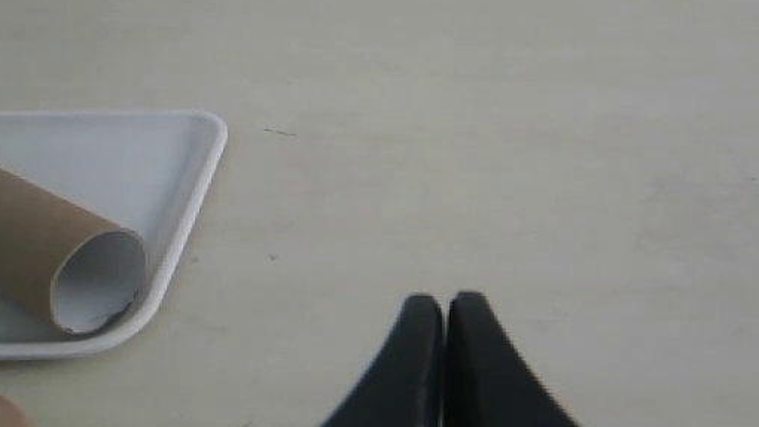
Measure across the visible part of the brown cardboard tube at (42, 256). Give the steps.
True size: about 4.9 cm
Edges: (20, 303), (69, 201)
Size in the image = sqrt((69 - 20)^2 + (303 - 201)^2) = 113 px
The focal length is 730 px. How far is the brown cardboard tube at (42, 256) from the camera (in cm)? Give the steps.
Depth = focal length * true size / size in the image = 730 * 4.9 / 113 = 31.7 cm
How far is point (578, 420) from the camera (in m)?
0.300
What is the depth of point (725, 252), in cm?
37.9
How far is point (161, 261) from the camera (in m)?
0.375
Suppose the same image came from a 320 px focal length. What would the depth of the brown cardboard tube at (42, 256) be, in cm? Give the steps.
Depth = focal length * true size / size in the image = 320 * 4.9 / 113 = 13.9 cm
